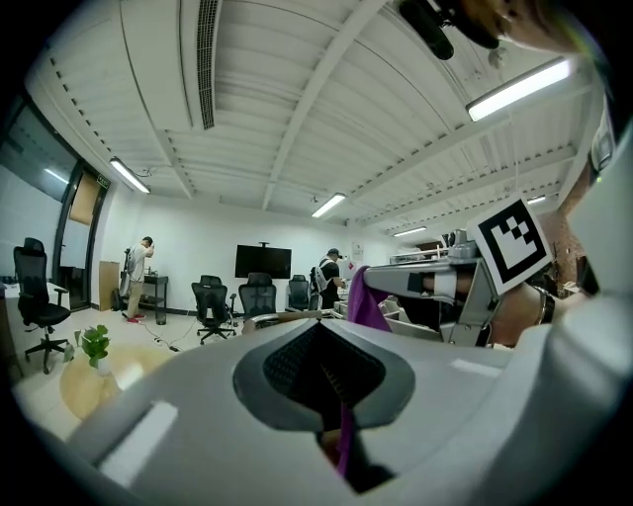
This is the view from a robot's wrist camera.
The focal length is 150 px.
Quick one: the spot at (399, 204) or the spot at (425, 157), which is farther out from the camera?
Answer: The spot at (399, 204), by depth.
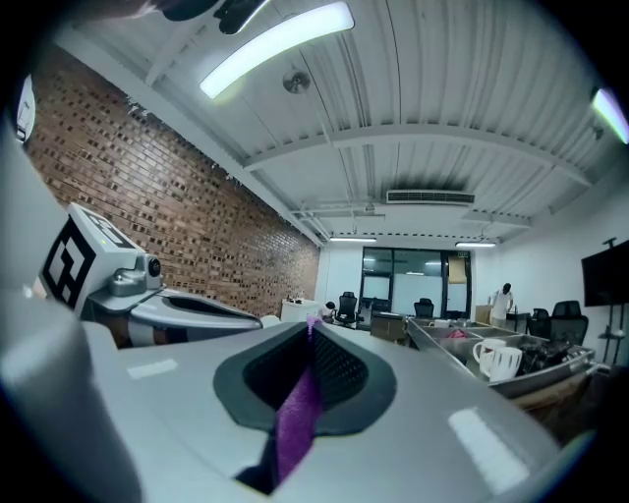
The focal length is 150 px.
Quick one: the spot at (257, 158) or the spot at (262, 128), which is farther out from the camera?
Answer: The spot at (257, 158), by depth.
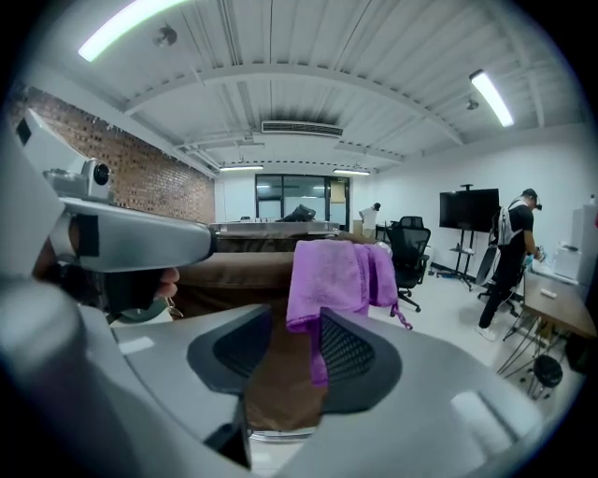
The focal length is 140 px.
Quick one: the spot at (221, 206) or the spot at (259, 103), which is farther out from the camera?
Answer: The spot at (221, 206), by depth.
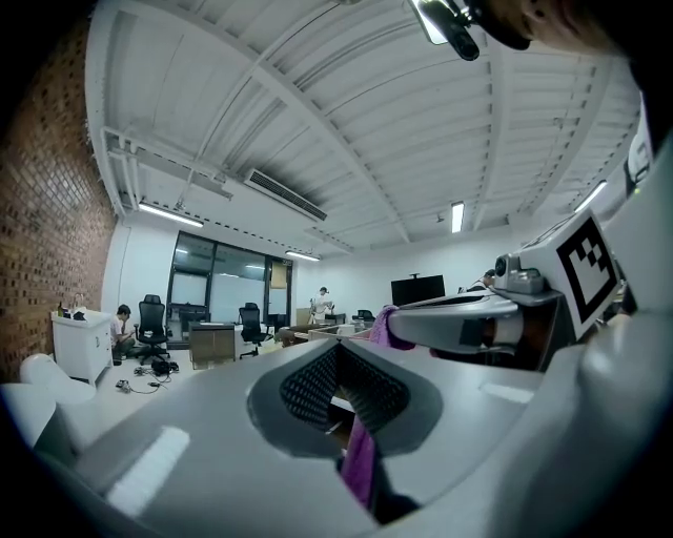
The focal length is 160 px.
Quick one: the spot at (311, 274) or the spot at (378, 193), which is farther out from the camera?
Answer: The spot at (311, 274), by depth.
